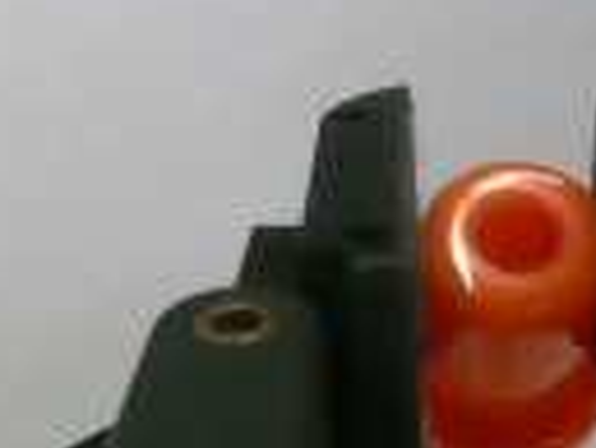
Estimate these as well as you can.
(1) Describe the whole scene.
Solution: A dark gripper with a brass-coloured ring set into it reaches in from the bottom of the view. On the right, a glossy orange object with a round opening sits right next to the gripper's finger. The background is a plain, pale grey surface.
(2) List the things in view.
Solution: A dark gripper with a brass-coloured ring, a glossy orange rounded object and a plain light grey surface are in view.
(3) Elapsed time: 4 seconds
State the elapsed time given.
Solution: The elapsed time is 4 seconds.
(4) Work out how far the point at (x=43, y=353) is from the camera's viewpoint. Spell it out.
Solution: Twenty-one centimetres
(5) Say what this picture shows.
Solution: A dark gripper finger sits beside a shiny orange rounded object with a hole in its top, against a plain light grey surface.
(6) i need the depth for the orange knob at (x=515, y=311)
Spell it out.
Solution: Nine centimetres
